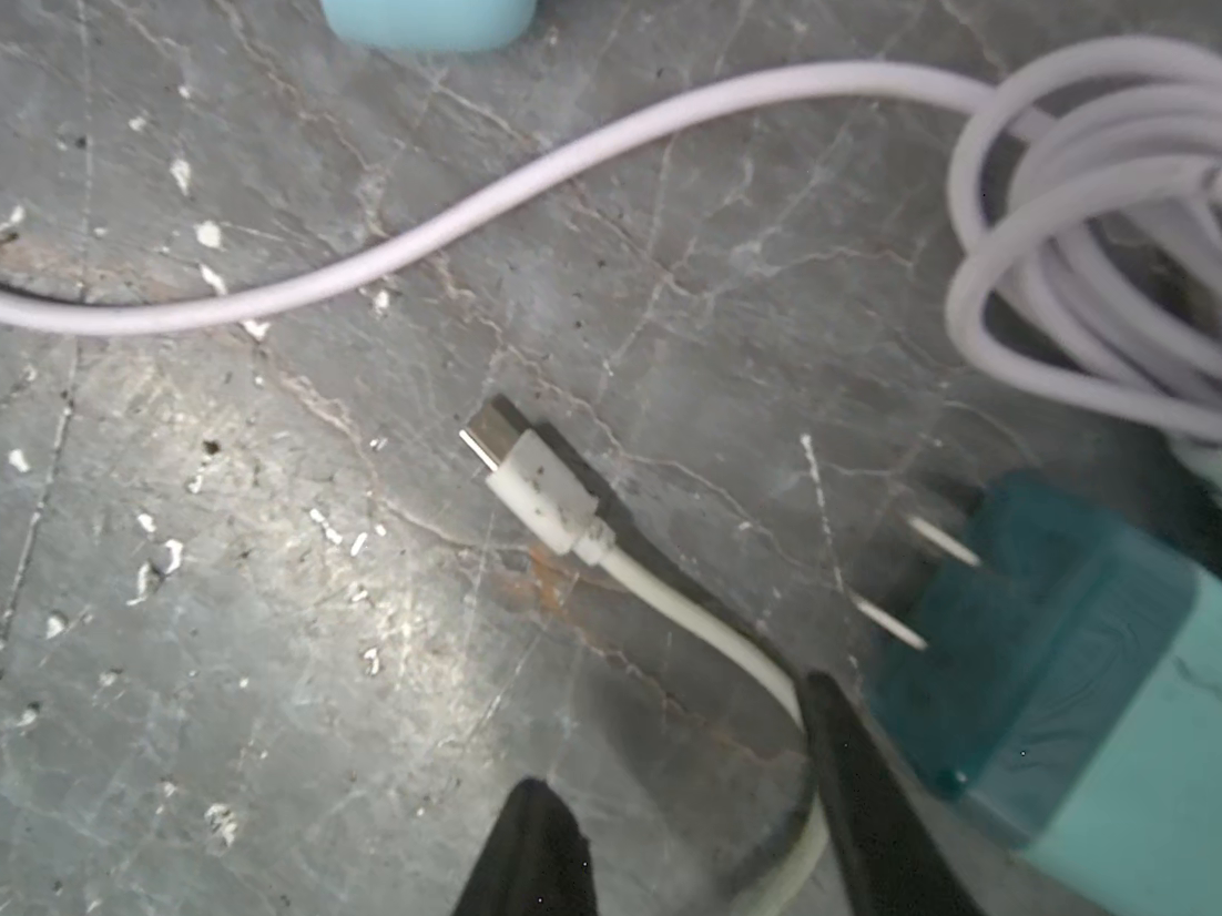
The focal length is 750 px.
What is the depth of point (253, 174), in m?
0.107
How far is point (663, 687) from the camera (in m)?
0.121
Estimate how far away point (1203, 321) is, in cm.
11.9
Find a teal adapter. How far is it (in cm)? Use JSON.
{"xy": [1110, 710], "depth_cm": 9.7}
